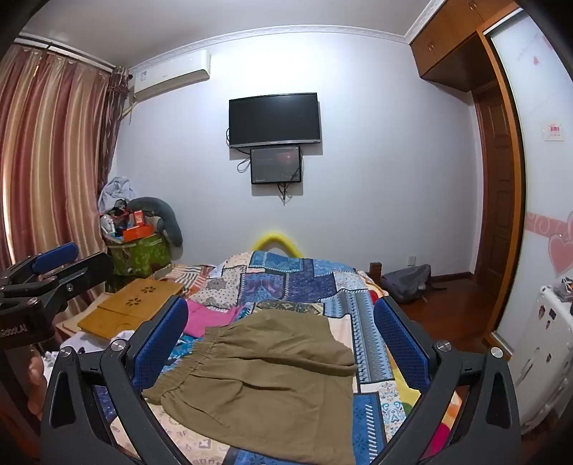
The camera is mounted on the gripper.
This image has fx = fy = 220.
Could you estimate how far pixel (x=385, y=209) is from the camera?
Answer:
Around 172cm
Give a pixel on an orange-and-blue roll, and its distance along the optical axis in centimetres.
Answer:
No orange-and-blue roll visible
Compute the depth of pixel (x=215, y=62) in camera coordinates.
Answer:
Around 153cm
